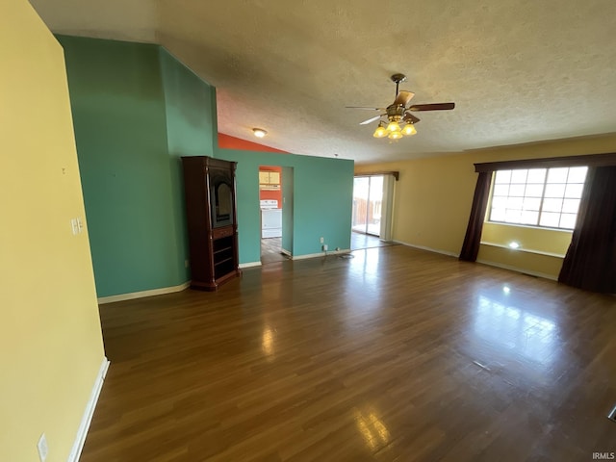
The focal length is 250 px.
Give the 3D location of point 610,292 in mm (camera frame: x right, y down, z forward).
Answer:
(4612, 931, 3750)

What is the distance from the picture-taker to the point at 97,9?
2.33 m

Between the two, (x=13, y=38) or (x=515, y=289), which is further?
(x=515, y=289)

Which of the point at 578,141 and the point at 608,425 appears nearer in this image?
the point at 608,425

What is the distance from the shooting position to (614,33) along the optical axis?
1.85 metres

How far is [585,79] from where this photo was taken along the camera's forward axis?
2359 millimetres

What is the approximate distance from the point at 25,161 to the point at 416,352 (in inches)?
117

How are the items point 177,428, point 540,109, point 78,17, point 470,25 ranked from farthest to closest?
point 540,109 > point 78,17 > point 470,25 > point 177,428

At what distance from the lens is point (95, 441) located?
1436mm

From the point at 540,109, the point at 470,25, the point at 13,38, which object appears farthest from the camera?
the point at 540,109

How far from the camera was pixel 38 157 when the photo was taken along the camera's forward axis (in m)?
1.23

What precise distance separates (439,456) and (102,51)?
4.69 meters

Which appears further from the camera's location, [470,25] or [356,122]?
[356,122]

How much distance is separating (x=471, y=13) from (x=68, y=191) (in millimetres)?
3112

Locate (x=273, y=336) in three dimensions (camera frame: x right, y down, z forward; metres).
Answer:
(-0.35, 1.07, 2.50)

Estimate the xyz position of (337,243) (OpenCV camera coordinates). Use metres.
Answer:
(0.70, 0.31, 5.85)

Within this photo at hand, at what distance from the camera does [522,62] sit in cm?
227

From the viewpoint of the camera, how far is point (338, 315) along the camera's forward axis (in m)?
2.97

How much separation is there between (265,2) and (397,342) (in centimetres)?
329

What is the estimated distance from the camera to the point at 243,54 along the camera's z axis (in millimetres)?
2904

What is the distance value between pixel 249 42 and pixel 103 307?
352 centimetres

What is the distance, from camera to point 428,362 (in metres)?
2.18

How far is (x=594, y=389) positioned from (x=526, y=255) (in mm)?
3550
